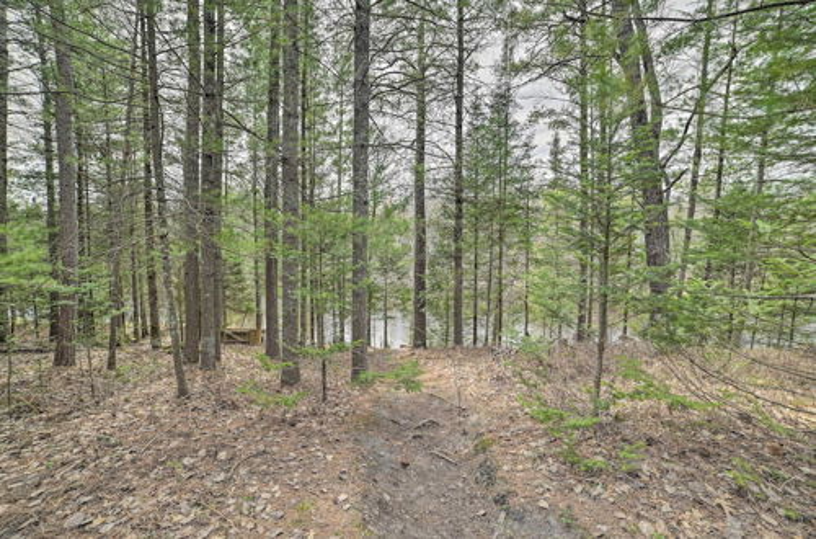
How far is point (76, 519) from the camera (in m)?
2.94
